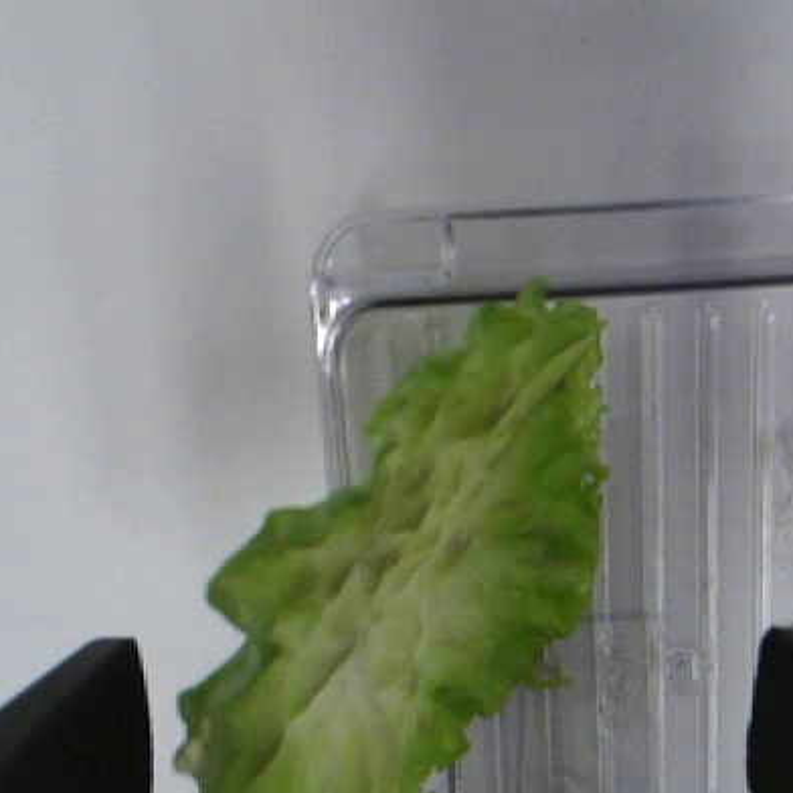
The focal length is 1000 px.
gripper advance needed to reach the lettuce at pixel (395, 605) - 3.6 cm.
